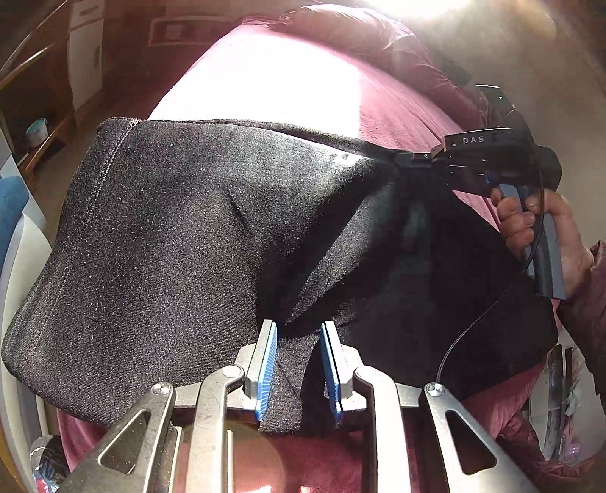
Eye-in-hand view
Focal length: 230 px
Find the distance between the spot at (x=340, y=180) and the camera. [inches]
About 6.3 in

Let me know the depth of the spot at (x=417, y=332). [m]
About 0.149 m

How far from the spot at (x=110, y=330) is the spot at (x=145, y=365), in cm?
About 2.5 cm

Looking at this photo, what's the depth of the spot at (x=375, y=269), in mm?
About 150 mm

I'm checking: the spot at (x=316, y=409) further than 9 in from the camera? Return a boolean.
False

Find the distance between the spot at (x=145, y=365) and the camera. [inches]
About 3.6 in

